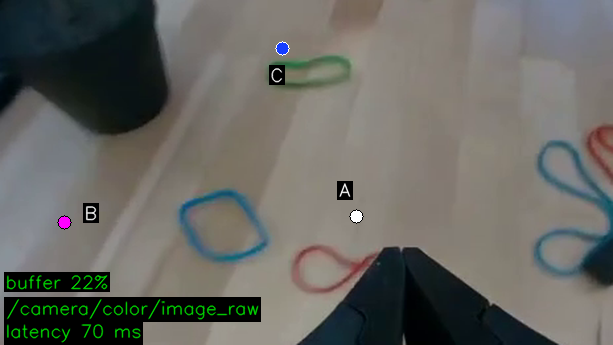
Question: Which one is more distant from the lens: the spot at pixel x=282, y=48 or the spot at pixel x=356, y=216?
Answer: The spot at pixel x=282, y=48.

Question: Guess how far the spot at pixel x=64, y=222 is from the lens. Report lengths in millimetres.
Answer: 321 mm.

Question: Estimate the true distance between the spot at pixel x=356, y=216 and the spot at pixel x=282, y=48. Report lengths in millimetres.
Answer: 191 mm.

